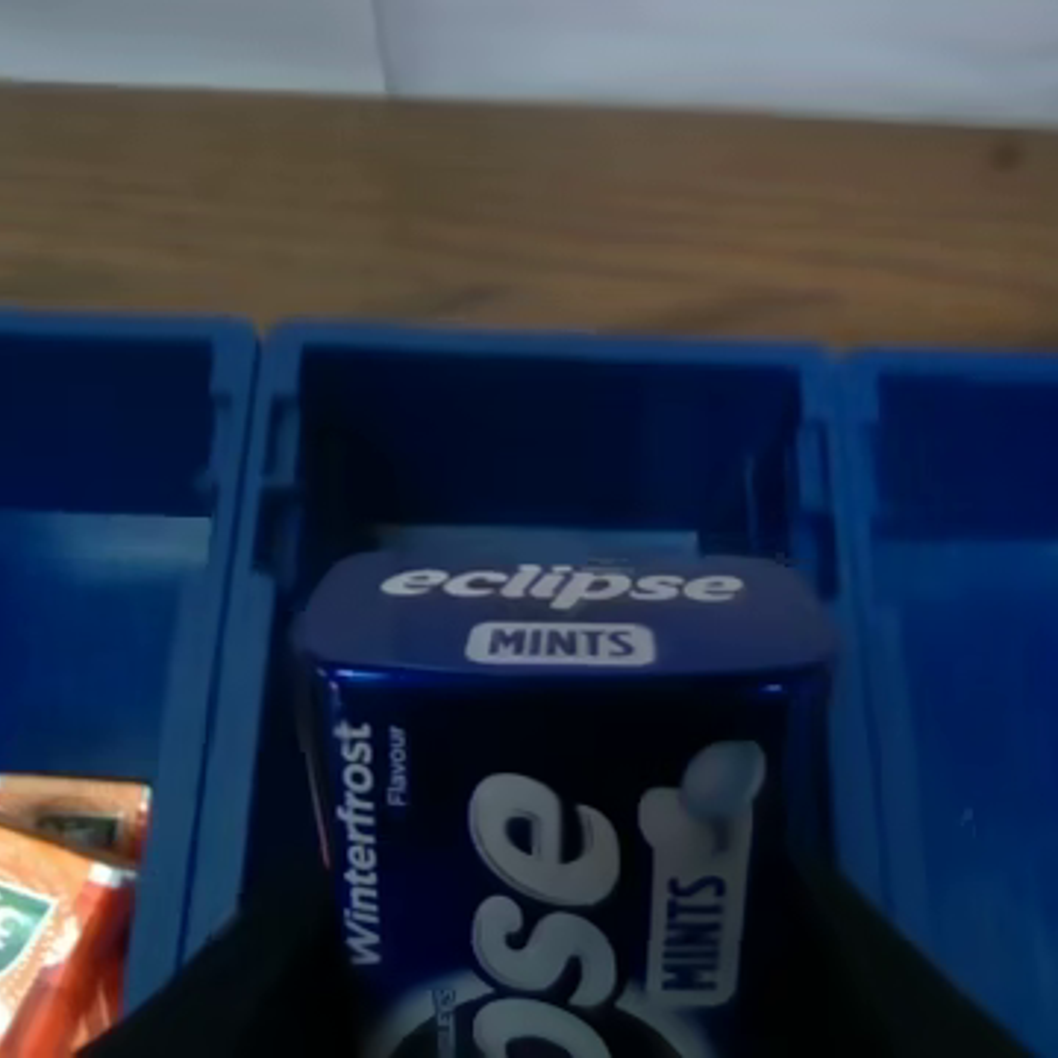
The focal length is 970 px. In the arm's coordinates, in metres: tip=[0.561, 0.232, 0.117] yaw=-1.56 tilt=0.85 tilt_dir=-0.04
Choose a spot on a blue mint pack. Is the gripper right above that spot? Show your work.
Blue mint pack: at (565, 721)
Spot straight below the gripper: (585, 833)
Offset right in the image ≈ -0.004 m
Offset up in the image ≈ 0.004 m
Image right, in the arm's axes = (cos(yaw), sin(yaw)) = (cos(-1.56), sin(-1.56)) = (0.011, -1.000)
Image up, in the arm's axes = (-sin(yaw), cos(yaw)) = (1.000, 0.011)
Move = offset right * image right + offset up * image up = -0.004 * (0.011, -1.000) + 0.004 * (1.000, 0.011) = (0.004, 0.004) m
Goal = tip + move = (0.561, 0.232) + (0.004, 0.004) = (0.565, 0.236) m
Distance to move = sqrt(0.004^2 + 0.004^2) = 0.006 m
Lined up (within 0.02 m)? 0.006 < 0.02, so yes
